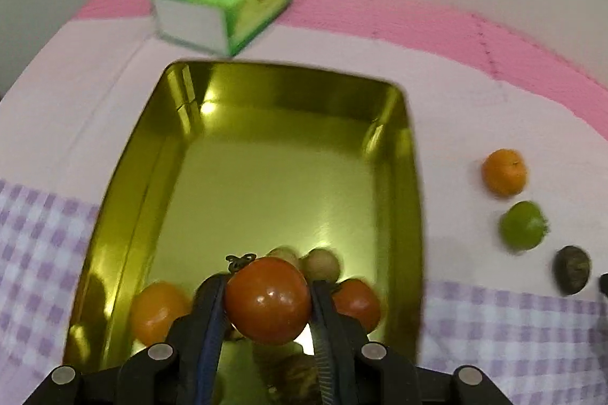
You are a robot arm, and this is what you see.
Which of these is longer in real life, the red tomato @ (268, 304) or the green tissue box @ (223, 0)?
Answer: The green tissue box.
The gold tin tray @ (241, 157) is staying where it is; to get the red tomato @ (268, 304) there, must it go farther from the camera or closer to it?
Answer: Farther.
Taking the red tomato @ (268, 304) as the reference, is the green tissue box @ (223, 0) farther or closer from the camera's point of view?
Answer: Farther.
Which direction on screen, down or up, brings the gold tin tray @ (241, 157) to the red tomato @ (268, 304)?
Answer: Down.
With respect to the picture, does the green tissue box @ (223, 0) head down or up to reach the gold tin tray @ (241, 157)?
Answer: Down.
